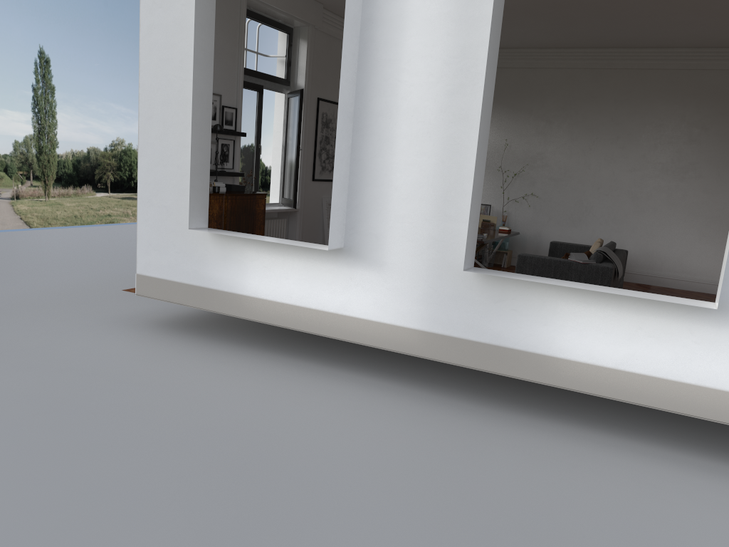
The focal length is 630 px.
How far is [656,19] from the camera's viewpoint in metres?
8.87

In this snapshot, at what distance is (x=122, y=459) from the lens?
4.23 m

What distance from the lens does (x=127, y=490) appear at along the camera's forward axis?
152 inches

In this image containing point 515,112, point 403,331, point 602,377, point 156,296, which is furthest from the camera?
point 515,112

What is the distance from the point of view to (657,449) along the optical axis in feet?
16.8

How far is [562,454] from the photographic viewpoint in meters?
4.88

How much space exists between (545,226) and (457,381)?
249 inches

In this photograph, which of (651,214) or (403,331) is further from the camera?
(651,214)

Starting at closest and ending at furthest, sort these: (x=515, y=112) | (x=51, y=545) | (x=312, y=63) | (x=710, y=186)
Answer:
1. (x=51, y=545)
2. (x=312, y=63)
3. (x=710, y=186)
4. (x=515, y=112)

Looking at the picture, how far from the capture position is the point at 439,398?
586 centimetres

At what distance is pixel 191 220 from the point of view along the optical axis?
643 centimetres

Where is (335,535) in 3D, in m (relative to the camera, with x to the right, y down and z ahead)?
(-0.16, 1.41, 3.57)

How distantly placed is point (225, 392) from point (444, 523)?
2.53 meters

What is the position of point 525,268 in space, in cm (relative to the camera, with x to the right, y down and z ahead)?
(219, -26, 858)

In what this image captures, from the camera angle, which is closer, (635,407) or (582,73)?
(635,407)

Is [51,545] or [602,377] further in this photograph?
[602,377]

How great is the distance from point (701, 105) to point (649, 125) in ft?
2.70

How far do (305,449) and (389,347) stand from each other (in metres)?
1.59

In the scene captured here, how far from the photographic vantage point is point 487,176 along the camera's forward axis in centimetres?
1220

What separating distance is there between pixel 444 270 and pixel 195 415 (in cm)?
243

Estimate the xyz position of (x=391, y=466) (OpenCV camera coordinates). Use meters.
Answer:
(0.19, 1.26, 4.44)

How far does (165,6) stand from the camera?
6.53 meters

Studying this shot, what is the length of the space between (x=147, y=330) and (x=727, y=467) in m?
5.88
